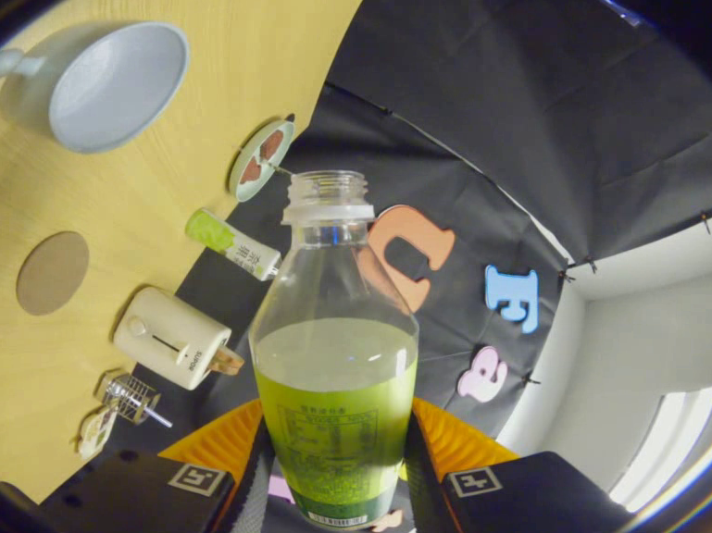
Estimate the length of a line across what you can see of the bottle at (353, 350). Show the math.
True size ≈ 6.0 cm
Edge pixels: (251, 350), (417, 350)
Size in the image = 417 - 251 = 166 px
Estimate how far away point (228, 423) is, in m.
0.108
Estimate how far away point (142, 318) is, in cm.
43.4
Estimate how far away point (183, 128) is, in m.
0.351
